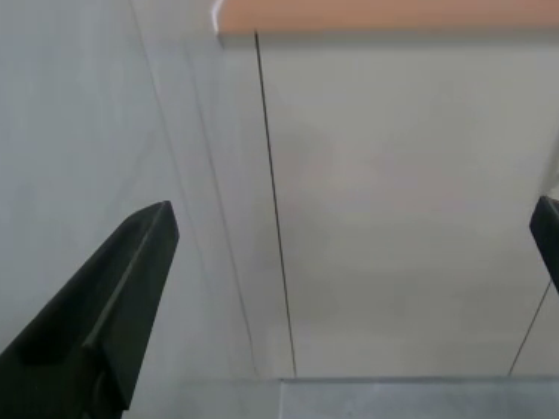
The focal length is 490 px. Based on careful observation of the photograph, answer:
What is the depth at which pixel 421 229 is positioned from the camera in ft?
1.89

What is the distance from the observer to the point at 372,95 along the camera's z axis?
47.2 centimetres

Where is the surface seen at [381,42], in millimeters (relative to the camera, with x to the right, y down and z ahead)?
(92, -150, 438)

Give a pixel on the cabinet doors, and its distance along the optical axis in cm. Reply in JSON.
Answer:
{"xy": [443, 217], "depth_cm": 56.4}

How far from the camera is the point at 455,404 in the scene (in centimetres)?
91.3

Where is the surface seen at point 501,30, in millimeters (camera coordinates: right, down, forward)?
(198, -159, 423)

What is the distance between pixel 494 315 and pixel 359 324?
19.7 cm

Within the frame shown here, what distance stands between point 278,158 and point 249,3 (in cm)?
15.1

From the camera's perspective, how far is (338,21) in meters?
0.42

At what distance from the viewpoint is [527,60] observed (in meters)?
0.44

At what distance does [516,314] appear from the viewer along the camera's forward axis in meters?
0.67

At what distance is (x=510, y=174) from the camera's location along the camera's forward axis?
1.703ft

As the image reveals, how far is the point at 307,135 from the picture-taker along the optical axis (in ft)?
1.65

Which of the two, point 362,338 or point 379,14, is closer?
point 379,14

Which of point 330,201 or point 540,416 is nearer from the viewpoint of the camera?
point 330,201

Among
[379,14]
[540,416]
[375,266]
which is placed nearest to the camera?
[379,14]

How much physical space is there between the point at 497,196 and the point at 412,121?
14.9 centimetres

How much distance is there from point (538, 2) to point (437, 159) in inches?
6.76
